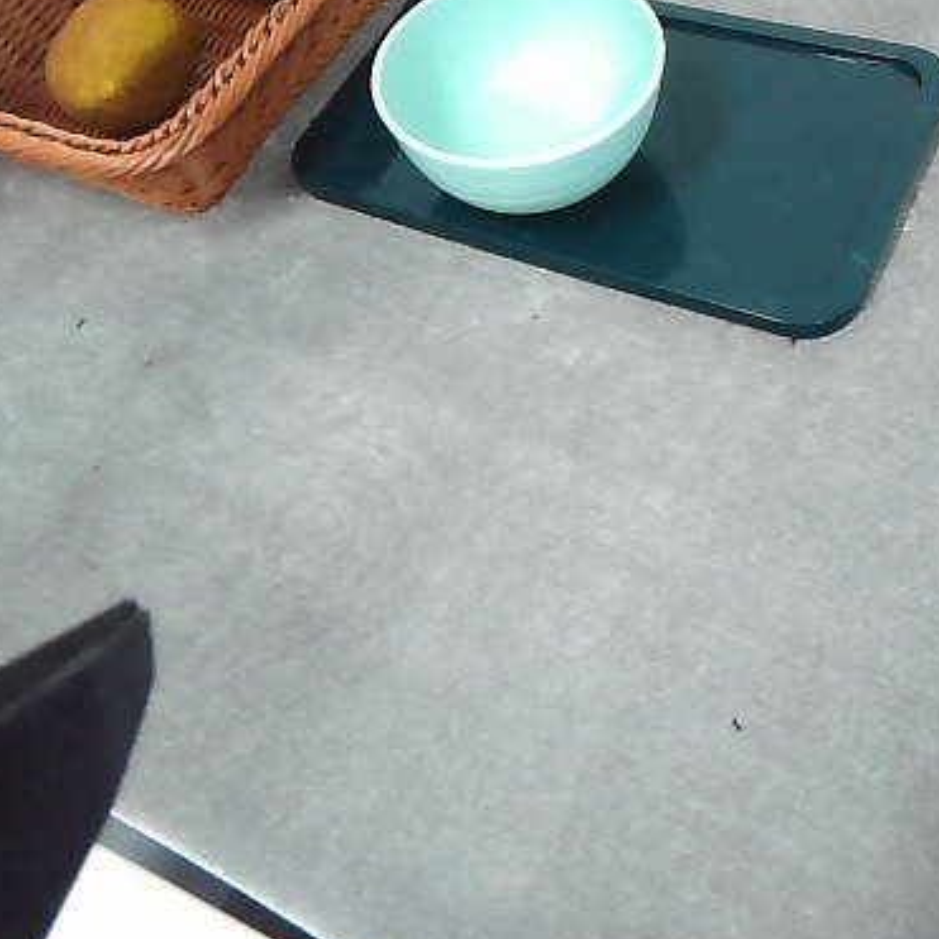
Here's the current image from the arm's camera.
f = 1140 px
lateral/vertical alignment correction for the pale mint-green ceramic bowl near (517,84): 2.4cm to the left, 0.3cm up
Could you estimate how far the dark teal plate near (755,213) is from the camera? ~47.3cm
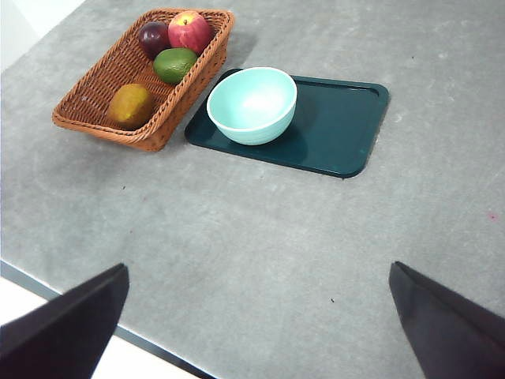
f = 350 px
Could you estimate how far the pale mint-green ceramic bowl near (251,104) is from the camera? ~51.3cm
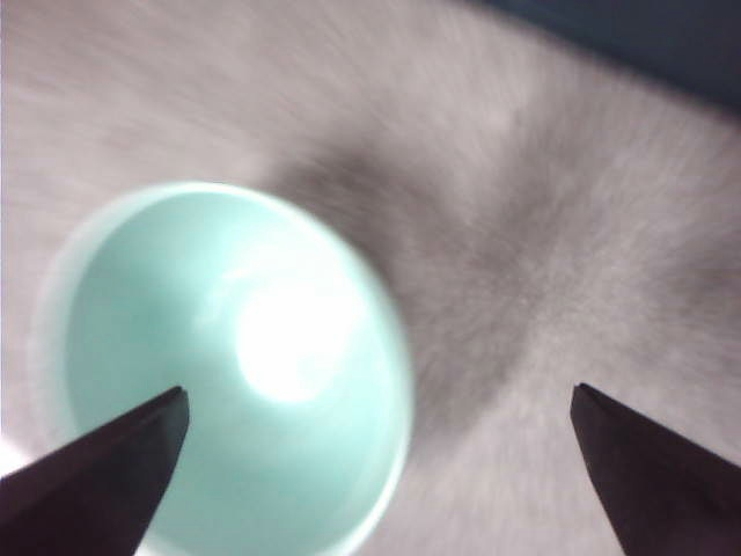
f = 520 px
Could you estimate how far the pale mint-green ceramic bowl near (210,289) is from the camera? ~19.0cm
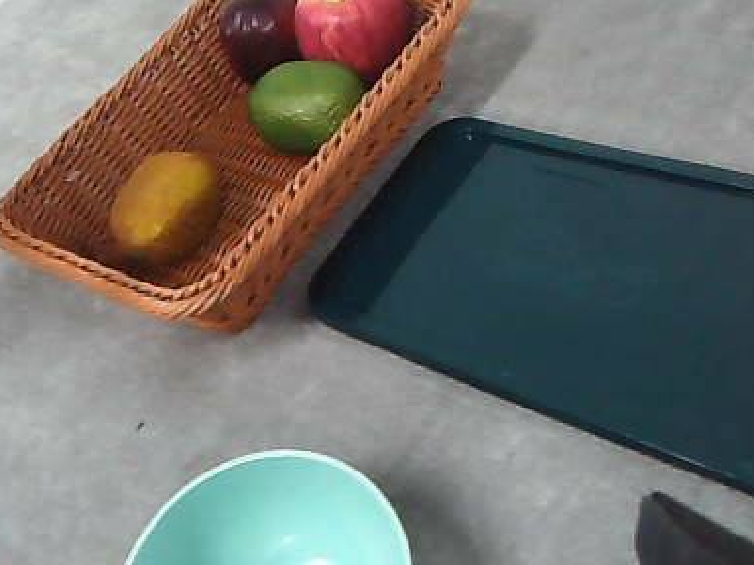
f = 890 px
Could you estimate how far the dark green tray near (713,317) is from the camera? ~40.5cm
